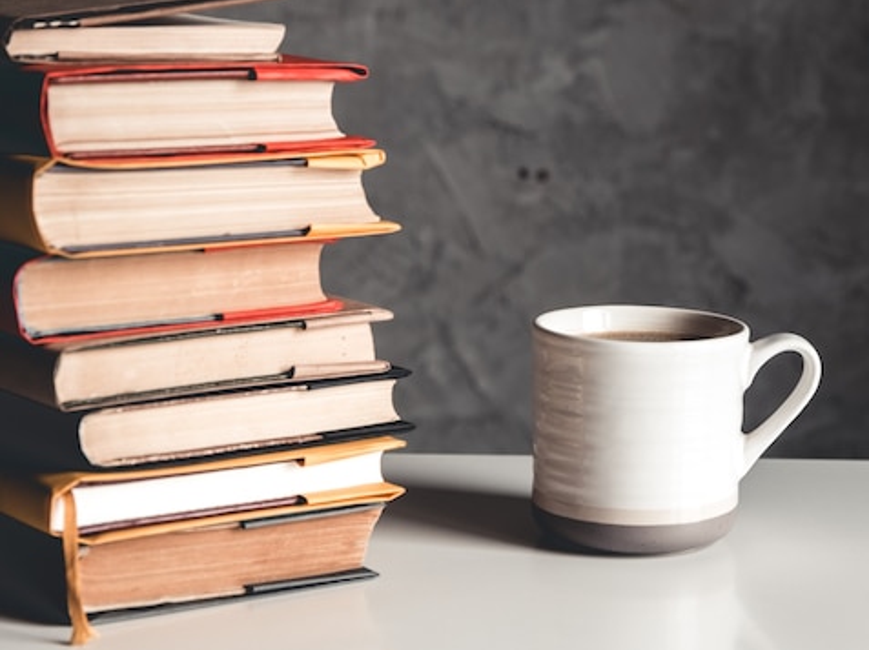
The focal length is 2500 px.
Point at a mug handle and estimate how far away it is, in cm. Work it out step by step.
Position in the image: (789, 401)
Edges: (742, 476), (797, 335)
Apparent size = √((797 - 742)² + (476 - 335)²) = 151 px
True size ≈ 6.4 cm
Depth = focal length · true size / apparent size = 2500 · 6.4 / 151 = 106.0 cm
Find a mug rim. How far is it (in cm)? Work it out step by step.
Position in the image: (638, 308)
Edges: (532, 323), (747, 326)
Apparent size = √((747 - 532)² + (326 - 323)²) = 215 px
True size ≈ 9.2 cm
Depth = focal length · true size / apparent size = 2500 · 9.2 / 215 = 107.0 cm
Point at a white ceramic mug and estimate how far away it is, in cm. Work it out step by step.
Position in the image: (649, 425)
Edges: (536, 516), (791, 334)
Apparent size = √((791 - 536)² + (516 - 334)²) = 313 px
True size ≈ 12.9 cm
Depth = focal length · true size / apparent size = 2500 · 12.9 / 313 = 103.0 cm
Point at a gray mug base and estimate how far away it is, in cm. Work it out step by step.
Position in the image: (633, 534)
Edges: (538, 523), (727, 532)
Apparent size = √((727 - 538)² + (532 - 523)²) = 189 px
True size ≈ 7.8 cm
Depth = focal length · true size / apparent size = 2500 · 7.8 / 189 = 103.2 cm
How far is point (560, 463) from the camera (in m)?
1.032
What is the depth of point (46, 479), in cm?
94.4
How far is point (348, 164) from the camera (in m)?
0.996
